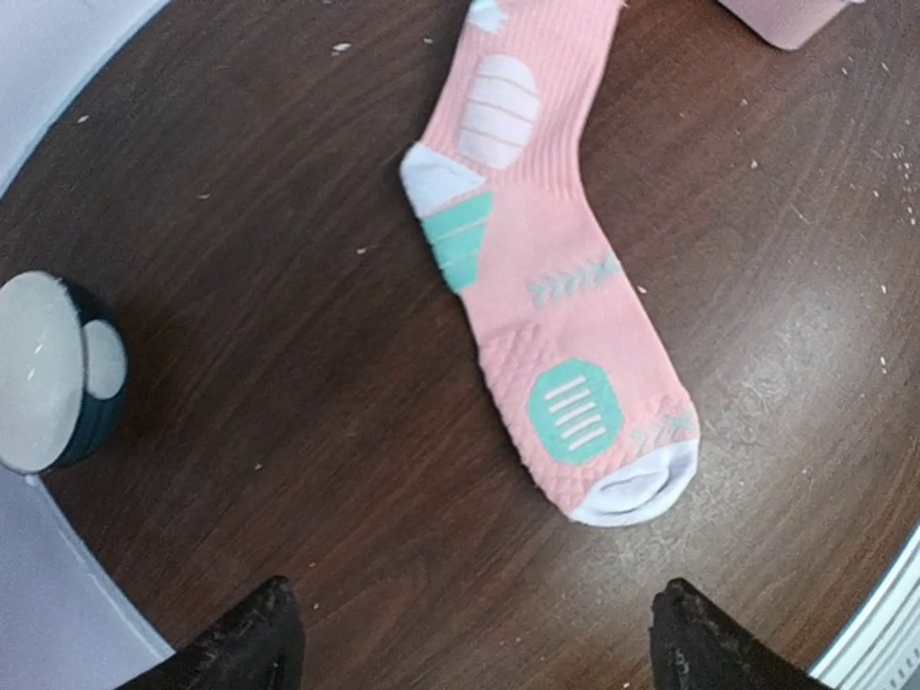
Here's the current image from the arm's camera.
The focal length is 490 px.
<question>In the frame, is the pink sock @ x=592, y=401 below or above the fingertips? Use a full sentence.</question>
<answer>The pink sock @ x=592, y=401 appears above the fingertips in the frame.</answer>
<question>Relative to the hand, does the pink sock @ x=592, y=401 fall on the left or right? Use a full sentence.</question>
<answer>Relative to the gripper, the pink sock @ x=592, y=401 is on the right.</answer>
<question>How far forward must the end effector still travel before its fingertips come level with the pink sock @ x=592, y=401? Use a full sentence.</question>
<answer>For the fingertips to be even with the pink sock @ x=592, y=401, the arm must advance 14.5 centimetres.</answer>
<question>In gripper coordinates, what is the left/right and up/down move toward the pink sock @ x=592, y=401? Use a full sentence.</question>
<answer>To center the pink sock @ x=592, y=401 on the tool axis, the gripper moves 5.8 centimetres to the right and 3.0 centimetres down.</answer>
